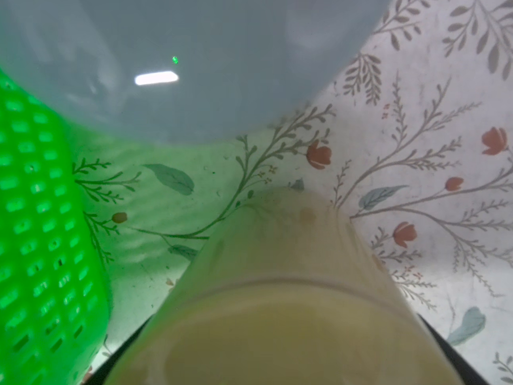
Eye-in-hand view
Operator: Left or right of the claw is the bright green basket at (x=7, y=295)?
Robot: To reach the bright green basket, the hand has to go left.
